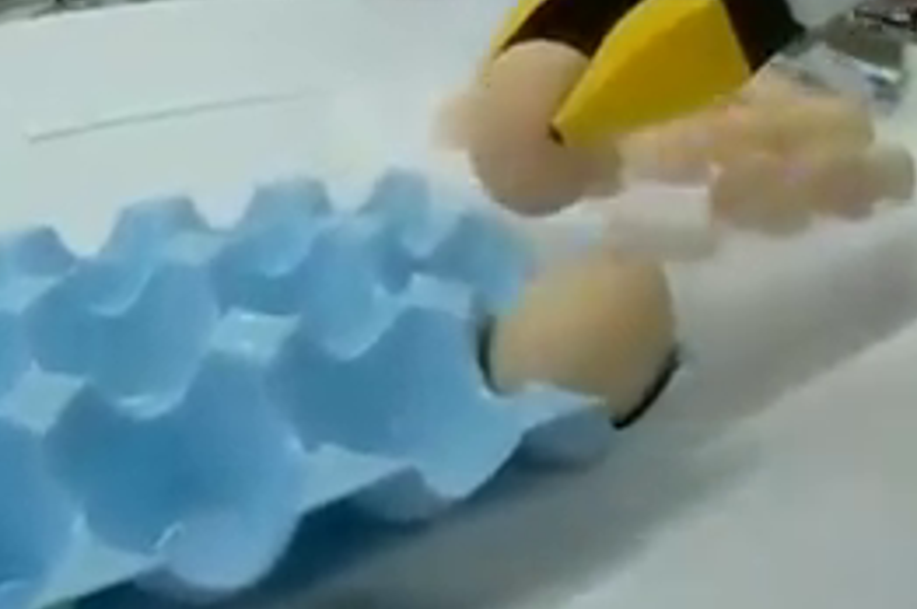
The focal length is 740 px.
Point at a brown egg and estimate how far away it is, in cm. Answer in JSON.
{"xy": [589, 330], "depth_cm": 16.6}
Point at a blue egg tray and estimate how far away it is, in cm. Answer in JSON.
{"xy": [68, 428], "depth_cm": 11.7}
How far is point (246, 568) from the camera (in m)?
0.11
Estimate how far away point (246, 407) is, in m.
0.14
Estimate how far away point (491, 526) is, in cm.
16.8
